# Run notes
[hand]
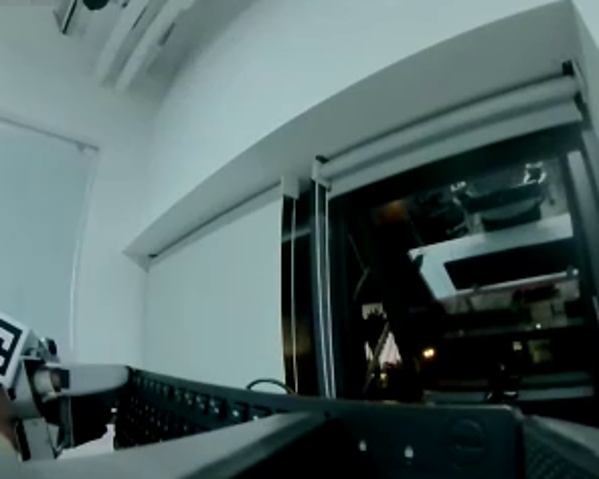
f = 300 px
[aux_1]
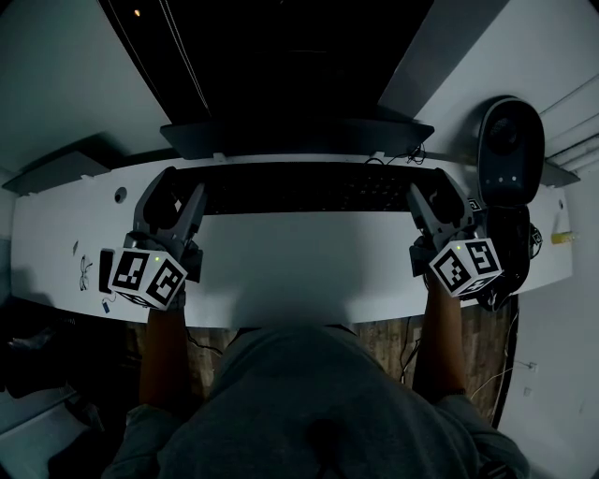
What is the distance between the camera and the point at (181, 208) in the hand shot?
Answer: 130 cm
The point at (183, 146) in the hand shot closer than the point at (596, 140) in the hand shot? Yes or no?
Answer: no
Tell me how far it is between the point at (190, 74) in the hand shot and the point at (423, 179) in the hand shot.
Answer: 158 cm
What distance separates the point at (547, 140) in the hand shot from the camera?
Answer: 52 cm
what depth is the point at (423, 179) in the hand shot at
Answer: 76 cm
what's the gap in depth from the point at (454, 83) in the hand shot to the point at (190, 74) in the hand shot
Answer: 116 cm
